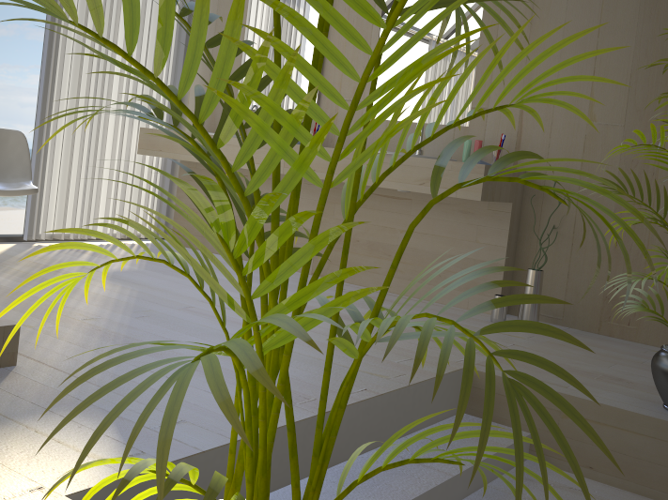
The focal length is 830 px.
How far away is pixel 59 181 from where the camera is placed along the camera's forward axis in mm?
5015

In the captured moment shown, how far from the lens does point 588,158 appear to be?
13.9ft

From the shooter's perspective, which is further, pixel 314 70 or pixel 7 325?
pixel 7 325

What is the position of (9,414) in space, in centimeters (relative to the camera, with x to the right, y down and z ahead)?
(-80, 40, 206)

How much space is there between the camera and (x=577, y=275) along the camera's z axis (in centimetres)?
430

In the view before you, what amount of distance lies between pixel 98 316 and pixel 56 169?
199 centimetres

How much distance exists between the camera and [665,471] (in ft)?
9.18

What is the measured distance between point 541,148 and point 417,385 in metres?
1.99

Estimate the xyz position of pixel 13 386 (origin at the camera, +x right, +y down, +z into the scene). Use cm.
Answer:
(-87, 37, 227)

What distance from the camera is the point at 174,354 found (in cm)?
283

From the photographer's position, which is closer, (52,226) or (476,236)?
(476,236)

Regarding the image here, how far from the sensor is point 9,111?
573 inches

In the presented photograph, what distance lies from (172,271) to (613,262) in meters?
2.30

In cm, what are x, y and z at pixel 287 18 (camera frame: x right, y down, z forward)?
(-4, -22, 77)

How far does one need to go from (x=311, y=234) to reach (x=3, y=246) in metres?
4.22

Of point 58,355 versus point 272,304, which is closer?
point 272,304

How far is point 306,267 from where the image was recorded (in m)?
0.93

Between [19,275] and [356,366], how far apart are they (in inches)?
128

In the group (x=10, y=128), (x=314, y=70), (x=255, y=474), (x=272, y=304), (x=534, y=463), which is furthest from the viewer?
(x=10, y=128)

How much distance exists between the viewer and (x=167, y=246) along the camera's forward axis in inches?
39.0

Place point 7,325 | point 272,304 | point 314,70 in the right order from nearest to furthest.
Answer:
point 314,70 < point 272,304 < point 7,325

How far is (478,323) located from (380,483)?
6.12 ft

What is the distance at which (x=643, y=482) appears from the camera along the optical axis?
284cm
